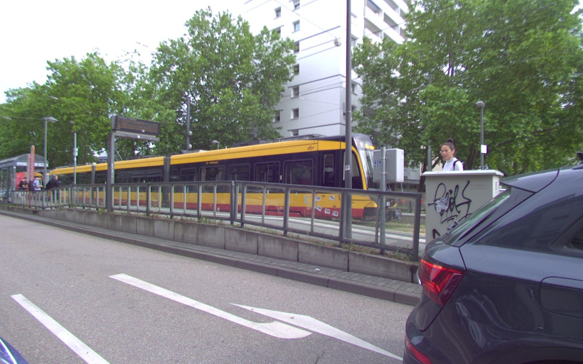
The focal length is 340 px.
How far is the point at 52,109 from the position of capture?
1637 inches

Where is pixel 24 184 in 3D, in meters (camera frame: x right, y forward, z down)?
(-16.46, 20.64, 0.13)

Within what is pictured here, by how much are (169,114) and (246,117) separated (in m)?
8.24

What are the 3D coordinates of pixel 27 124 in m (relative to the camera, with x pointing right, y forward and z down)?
(-37.69, 47.98, -8.07)

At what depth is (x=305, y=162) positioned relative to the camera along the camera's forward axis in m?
13.3

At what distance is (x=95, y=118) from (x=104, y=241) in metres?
38.4

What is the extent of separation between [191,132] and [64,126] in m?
19.2

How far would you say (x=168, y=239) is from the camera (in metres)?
8.60

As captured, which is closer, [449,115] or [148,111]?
[449,115]

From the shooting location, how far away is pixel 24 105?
4788 centimetres

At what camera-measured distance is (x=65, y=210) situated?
538 inches

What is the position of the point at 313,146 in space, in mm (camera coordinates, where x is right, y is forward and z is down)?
(848, 13144, -1331)

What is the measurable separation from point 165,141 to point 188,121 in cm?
336

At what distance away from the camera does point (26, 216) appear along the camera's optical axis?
16.6 metres

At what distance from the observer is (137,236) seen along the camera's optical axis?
9.42 m

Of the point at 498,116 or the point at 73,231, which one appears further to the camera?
the point at 498,116

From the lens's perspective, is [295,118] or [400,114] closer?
[400,114]

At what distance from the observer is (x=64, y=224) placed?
12.7 metres

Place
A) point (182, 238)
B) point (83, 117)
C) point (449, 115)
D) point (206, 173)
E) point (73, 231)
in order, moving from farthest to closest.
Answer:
point (83, 117) → point (449, 115) → point (206, 173) → point (73, 231) → point (182, 238)

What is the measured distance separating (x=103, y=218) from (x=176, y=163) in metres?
8.23

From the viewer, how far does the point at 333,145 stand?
41.3 ft

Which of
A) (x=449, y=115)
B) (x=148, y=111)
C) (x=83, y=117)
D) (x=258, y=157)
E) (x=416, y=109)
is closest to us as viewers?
(x=258, y=157)

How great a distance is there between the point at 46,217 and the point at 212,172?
8695 mm
